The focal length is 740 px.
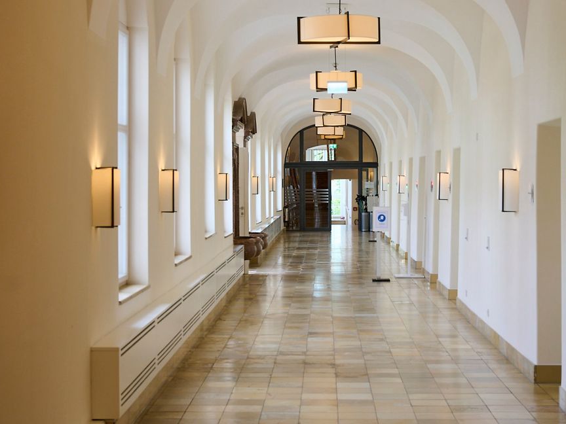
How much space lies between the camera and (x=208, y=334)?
31.2ft

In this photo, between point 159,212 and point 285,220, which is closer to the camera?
point 159,212

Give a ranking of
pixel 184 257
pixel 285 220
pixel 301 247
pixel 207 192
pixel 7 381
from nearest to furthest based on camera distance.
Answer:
pixel 7 381 → pixel 184 257 → pixel 207 192 → pixel 301 247 → pixel 285 220

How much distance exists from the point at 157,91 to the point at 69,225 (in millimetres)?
3063

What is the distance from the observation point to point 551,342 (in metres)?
7.04

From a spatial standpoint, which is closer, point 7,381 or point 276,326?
point 7,381

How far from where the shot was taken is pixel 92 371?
16.7ft

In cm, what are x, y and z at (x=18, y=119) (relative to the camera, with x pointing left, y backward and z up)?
(136, -384, 48)

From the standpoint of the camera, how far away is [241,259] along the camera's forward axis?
45.3 ft

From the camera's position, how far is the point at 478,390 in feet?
22.4

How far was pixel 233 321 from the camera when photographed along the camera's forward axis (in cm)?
1039

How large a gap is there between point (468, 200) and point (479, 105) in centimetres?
144

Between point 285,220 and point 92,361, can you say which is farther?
point 285,220

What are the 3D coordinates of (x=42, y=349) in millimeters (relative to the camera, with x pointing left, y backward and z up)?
(1346, -4189, -773)

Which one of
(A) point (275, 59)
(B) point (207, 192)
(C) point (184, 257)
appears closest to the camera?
(C) point (184, 257)

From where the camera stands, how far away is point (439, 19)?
33.9 feet

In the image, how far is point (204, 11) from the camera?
387 inches

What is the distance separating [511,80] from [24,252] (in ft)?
19.6

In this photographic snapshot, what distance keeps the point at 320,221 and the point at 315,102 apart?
15108 millimetres

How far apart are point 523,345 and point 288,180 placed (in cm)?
2426

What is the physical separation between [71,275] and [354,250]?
17370 millimetres

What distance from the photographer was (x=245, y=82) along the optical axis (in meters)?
15.3

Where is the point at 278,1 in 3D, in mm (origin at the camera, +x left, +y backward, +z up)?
(63, -10978, 3107)
